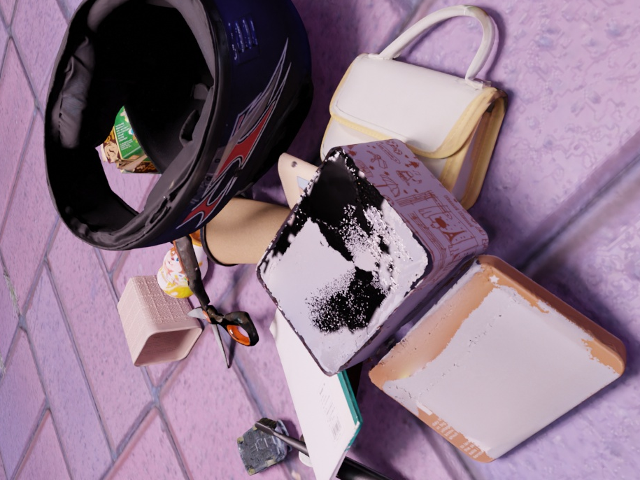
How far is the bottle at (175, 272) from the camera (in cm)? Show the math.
Opposite edges: (200, 230), (161, 289)
True size across the line of sight ≈ 10.0 cm
Size in pixels = √((200 − 161)² + (289 − 230)²) = 71 px
Focal length ≈ 640 px
Depth = focal length × true size ÷ size in pixels = 640 × 10.0 ÷ 71 = 90.1 cm
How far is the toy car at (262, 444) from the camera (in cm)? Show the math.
Opposite edges: (239, 455), (288, 431)
True size across the line of sight ≈ 6.9 cm
Size in pixels = √((288 − 239)² + (455 − 431)²) = 55 px
Depth = focal length × true size ÷ size in pixels = 640 × 6.9 ÷ 55 = 80.3 cm
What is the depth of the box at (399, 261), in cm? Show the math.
Opposite edges: (324, 158), (588, 398)
True size across the line of sight ≈ 29.7 cm
Size in pixels = √((588 − 324)² + (398 − 158)²) = 357 px
Depth = focal length × true size ÷ size in pixels = 640 × 29.7 ÷ 357 = 53.2 cm
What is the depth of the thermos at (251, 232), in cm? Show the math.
Opposite edges: (201, 228), (279, 228)
True size across the line of sight ≈ 9.3 cm
Size in pixels = 279 − 201 = 78 px
Depth = focal length × true size ÷ size in pixels = 640 × 9.3 ÷ 78 = 76.3 cm
